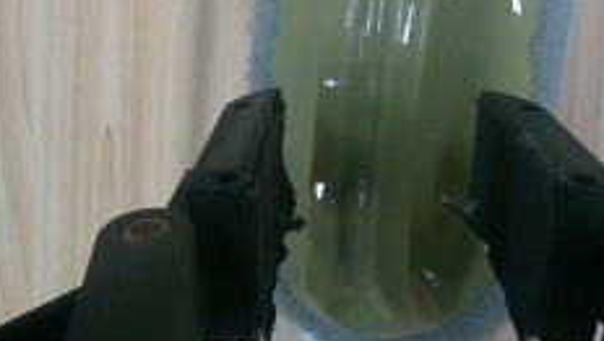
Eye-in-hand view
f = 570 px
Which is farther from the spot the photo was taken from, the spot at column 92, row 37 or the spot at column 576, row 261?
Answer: The spot at column 92, row 37
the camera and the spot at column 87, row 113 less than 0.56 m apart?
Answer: Yes
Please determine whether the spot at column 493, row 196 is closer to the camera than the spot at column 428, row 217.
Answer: Yes
